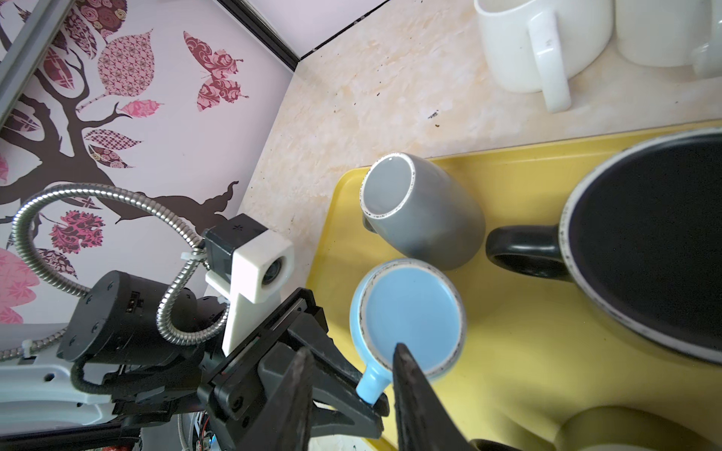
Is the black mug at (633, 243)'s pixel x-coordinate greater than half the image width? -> Yes
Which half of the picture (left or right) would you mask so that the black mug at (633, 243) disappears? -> Right
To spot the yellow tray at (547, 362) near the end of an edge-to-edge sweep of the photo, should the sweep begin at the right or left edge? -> Left
